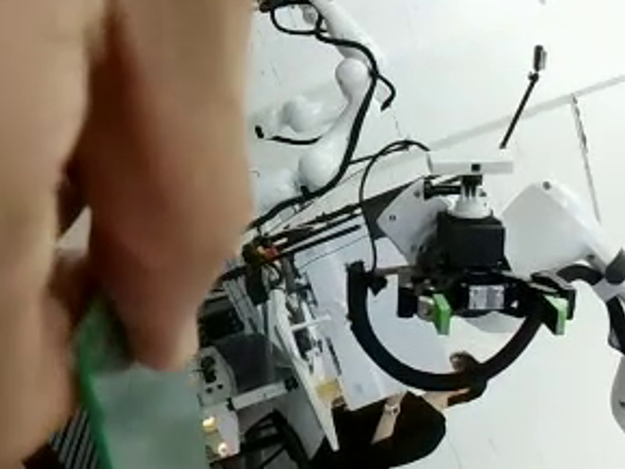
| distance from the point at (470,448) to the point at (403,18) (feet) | 7.5 |
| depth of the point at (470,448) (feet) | 13.2 |
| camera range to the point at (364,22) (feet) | 13.0 |
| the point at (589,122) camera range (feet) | 14.1 |
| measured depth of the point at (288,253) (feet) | 8.3 |
